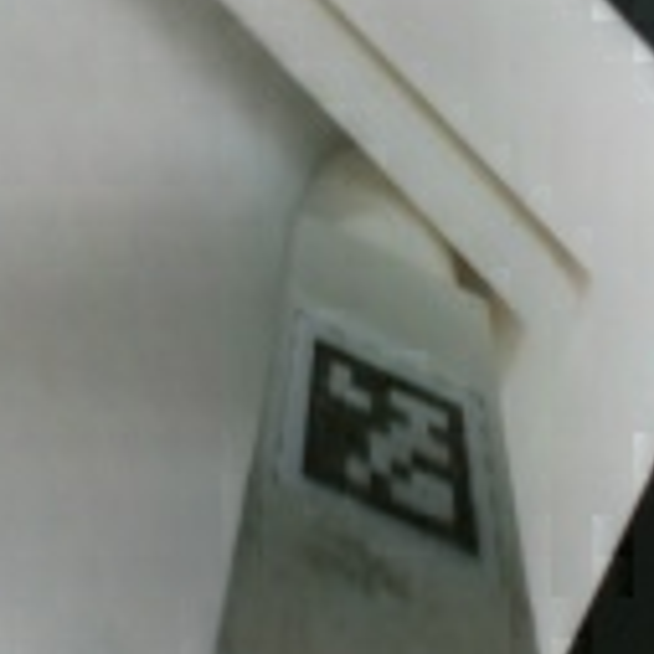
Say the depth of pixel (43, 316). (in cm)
Pixel (43, 316) sits about 16.6 centimeters away.

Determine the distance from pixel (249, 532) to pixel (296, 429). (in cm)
My estimate is 1.4 centimeters.

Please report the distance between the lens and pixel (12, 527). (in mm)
177 millimeters, roughly.

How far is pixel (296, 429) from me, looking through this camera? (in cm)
Pixel (296, 429) sits about 9.2 centimeters away.

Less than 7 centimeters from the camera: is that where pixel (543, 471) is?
No

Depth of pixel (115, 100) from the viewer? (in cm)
I'd estimate 15.6 centimeters.

